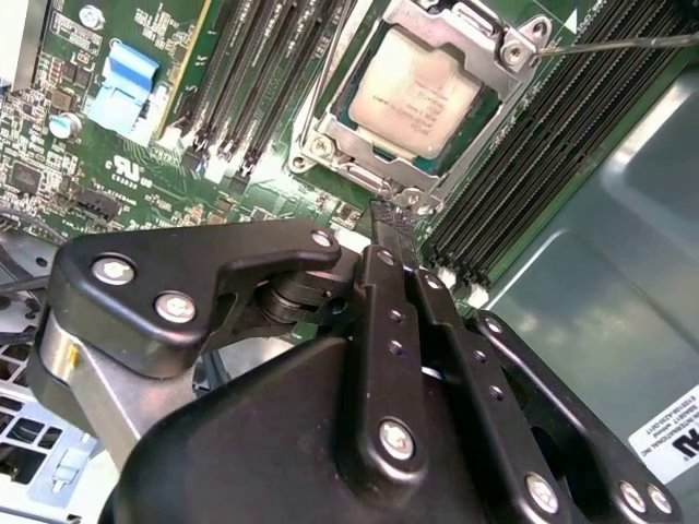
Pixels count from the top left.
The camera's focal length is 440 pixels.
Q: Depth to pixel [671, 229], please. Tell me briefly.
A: The depth at pixel [671, 229] is 15.4cm.
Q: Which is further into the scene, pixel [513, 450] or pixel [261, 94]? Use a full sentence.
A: Between pixel [513, 450] and pixel [261, 94], the object deeper in the scene is pixel [261, 94].
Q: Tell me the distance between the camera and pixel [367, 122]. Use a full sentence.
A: Relative to the camera, pixel [367, 122] sits at a depth of 17.5cm.
